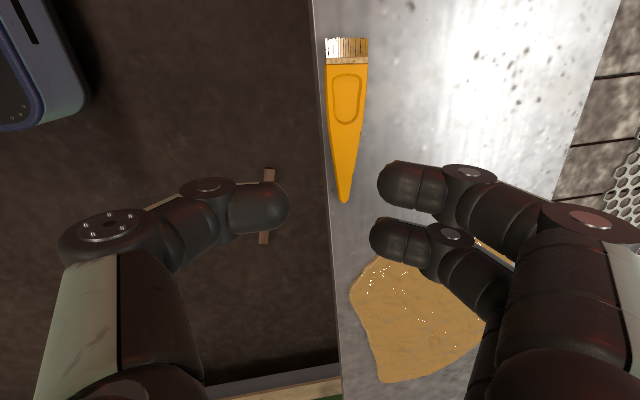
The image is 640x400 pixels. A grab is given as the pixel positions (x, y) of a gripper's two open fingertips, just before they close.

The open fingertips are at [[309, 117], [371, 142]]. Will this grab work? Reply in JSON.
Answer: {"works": true}

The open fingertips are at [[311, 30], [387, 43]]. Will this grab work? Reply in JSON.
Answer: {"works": false, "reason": "slips"}

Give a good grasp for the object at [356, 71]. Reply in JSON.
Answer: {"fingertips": [[313, 130], [374, 127]]}

